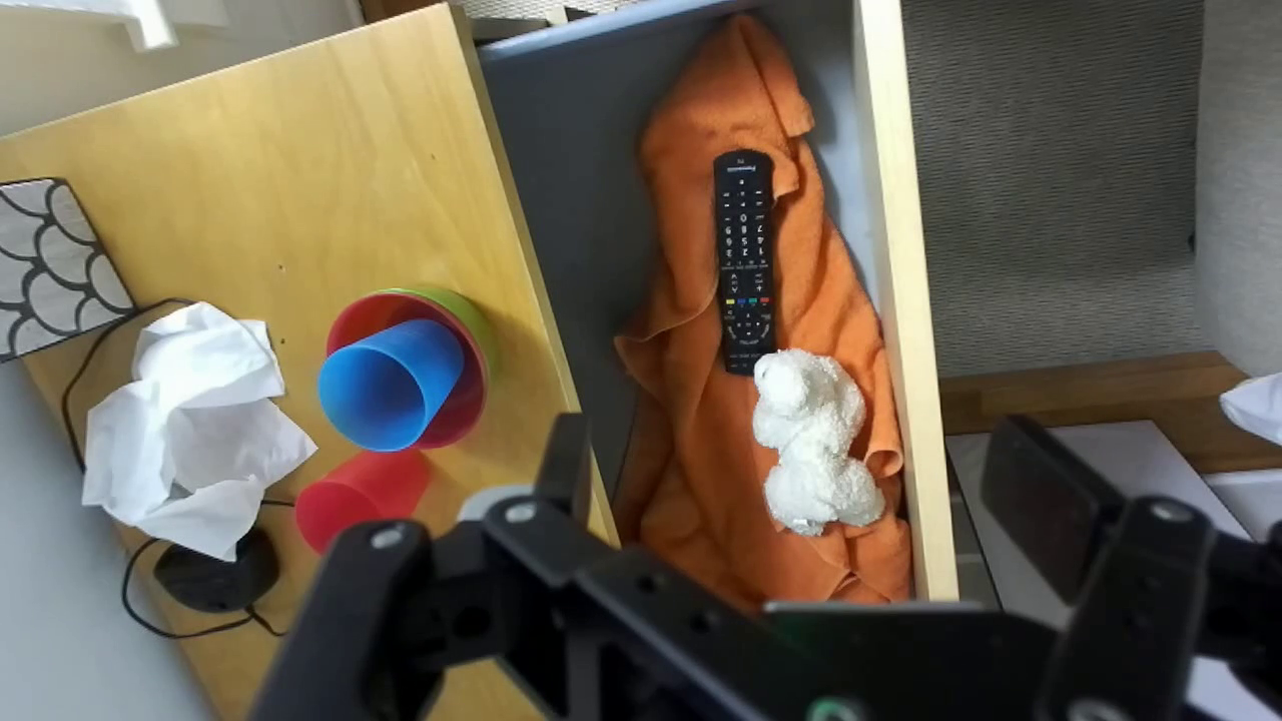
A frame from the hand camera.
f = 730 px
Query: What depth would a depth sensor at the camera report for the orange cloth (cm)? Just the number.
Result: 77.8
Query: Edge to edge, how wide is the blue cup (cm)? Just the number.
Result: 9.4
Query: Teleop here, how wide is the black remote so I can set the jaws (cm)? Just the number.
Result: 5.0
Query: Tell me the actual length of the black remote. [cm] Just the number.
Result: 20.9
Query: the black remote or the blue cup nearer to camera
Result: blue cup
